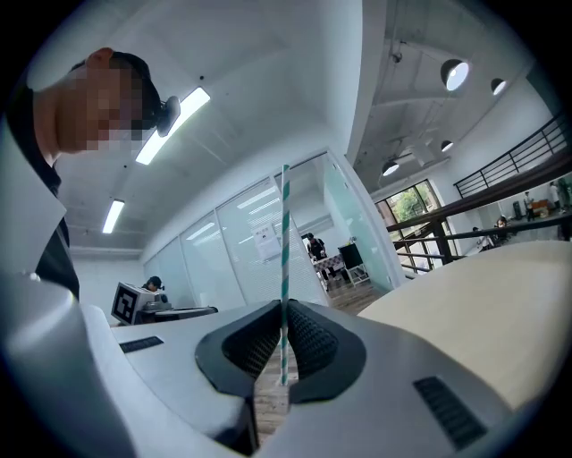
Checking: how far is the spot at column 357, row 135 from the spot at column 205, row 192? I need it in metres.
approx. 2.48 m
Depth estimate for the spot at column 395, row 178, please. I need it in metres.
approx. 3.54 m
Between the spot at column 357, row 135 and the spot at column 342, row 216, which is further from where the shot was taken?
the spot at column 342, row 216
